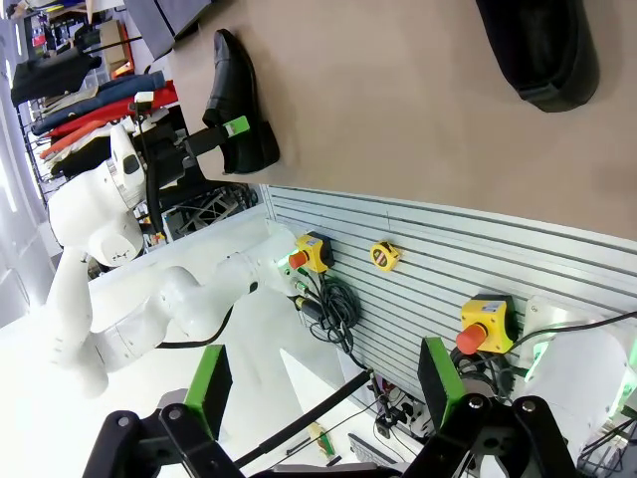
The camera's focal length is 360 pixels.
Tell me the distance from the camera to the spot at pixel column 57, row 84. Measure in inches. Answer in JSON.
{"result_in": 52.8}
From this vantage point, how far off is the spot at pixel column 359, row 167 (inches)? Answer in JSON.
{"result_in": 18.9}
is the spot at pixel column 224, row 91 behind the spot at pixel column 416, row 409 depth-wise
Answer in JSON.
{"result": false}
Nearer to camera: the spot at pixel column 440, row 311, or the spot at pixel column 256, row 399? Answer in JSON.
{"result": "spot at pixel column 440, row 311"}
What distance separates the spot at pixel column 252, row 381 from the camera (inches)? Answer in JSON.
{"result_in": 65.8}
